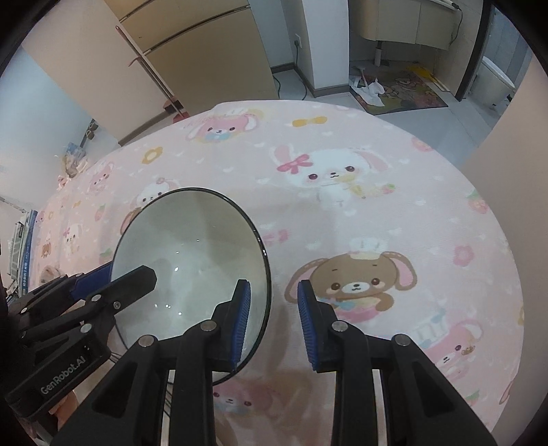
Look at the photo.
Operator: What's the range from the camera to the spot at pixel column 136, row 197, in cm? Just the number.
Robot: 21.3
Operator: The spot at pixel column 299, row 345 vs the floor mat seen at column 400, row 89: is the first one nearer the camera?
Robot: Yep
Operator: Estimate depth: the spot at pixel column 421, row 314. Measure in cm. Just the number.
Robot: 12.1
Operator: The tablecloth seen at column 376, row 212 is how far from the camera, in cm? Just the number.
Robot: 15.2
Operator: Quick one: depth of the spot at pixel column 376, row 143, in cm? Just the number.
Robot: 17.0
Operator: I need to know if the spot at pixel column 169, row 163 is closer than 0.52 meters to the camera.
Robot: Yep
